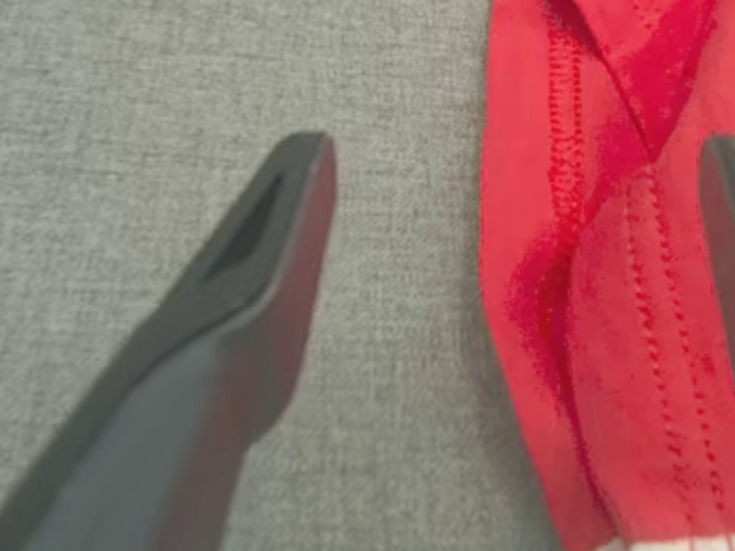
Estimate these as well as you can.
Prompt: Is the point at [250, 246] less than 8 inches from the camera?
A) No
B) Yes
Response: B

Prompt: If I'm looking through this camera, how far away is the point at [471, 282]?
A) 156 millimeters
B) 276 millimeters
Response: A

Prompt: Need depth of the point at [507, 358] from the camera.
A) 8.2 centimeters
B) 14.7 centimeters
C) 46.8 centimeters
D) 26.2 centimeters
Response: B

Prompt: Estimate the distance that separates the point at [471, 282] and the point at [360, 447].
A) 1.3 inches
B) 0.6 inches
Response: A

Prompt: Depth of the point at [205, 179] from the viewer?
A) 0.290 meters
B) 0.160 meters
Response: B

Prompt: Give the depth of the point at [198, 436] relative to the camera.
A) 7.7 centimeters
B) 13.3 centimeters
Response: A

